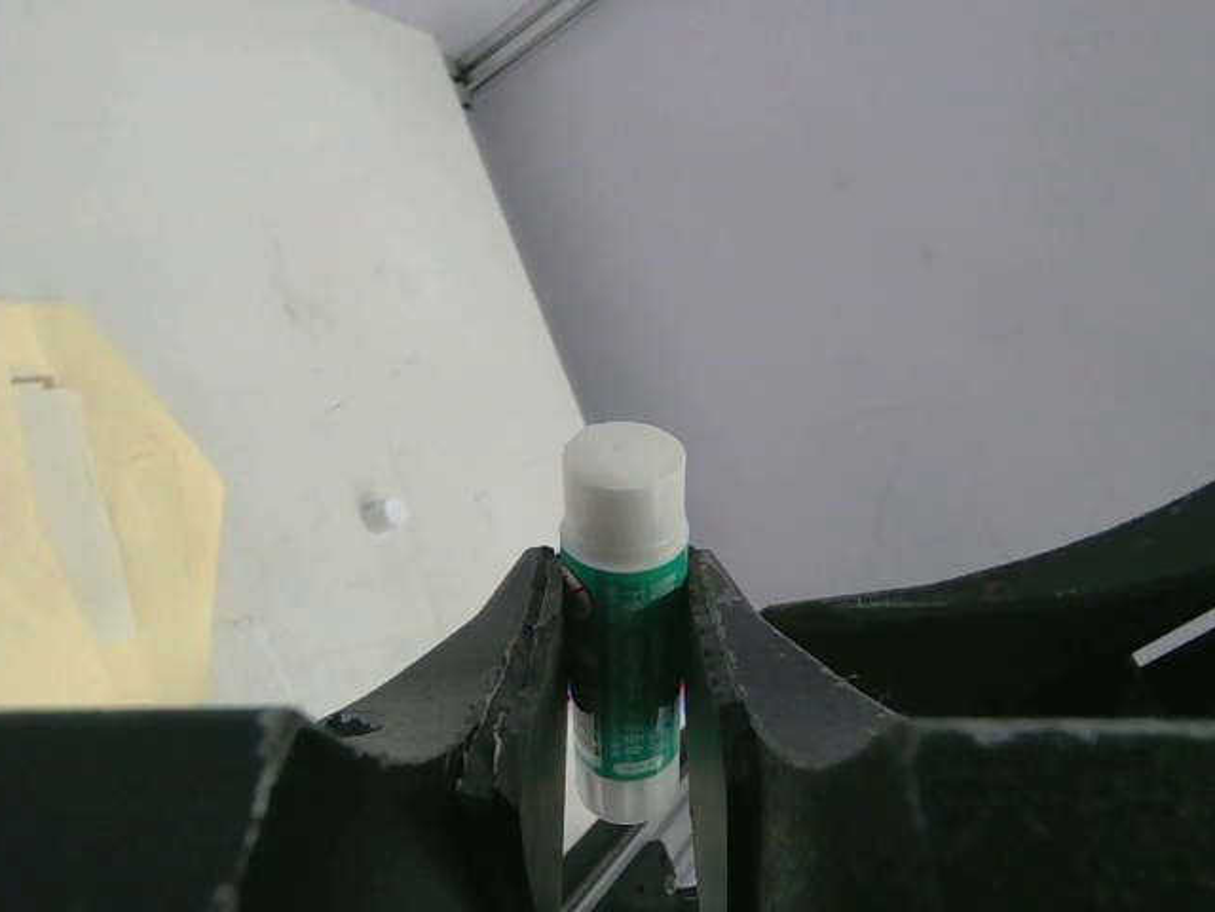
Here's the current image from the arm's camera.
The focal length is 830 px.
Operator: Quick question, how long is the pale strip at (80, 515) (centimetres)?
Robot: 12.7 centimeters
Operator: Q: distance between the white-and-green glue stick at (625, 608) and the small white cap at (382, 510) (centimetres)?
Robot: 43.5 centimeters
